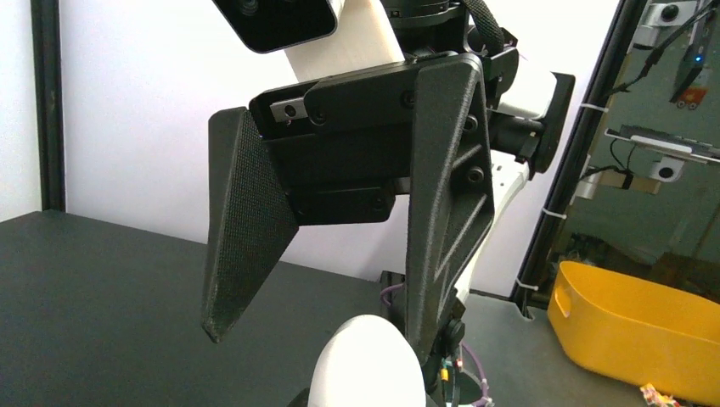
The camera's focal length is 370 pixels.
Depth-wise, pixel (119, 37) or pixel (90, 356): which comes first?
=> Pixel (90, 356), by the look of it.
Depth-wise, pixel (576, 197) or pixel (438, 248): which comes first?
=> Pixel (438, 248), by the look of it.
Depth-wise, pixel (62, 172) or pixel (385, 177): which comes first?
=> Pixel (385, 177), by the look of it.
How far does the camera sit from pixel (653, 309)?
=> Around 0.692 metres.
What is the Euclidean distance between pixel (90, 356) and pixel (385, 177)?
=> Approximately 0.460 metres.
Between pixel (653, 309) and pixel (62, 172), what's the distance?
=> Looks like 1.203 metres.
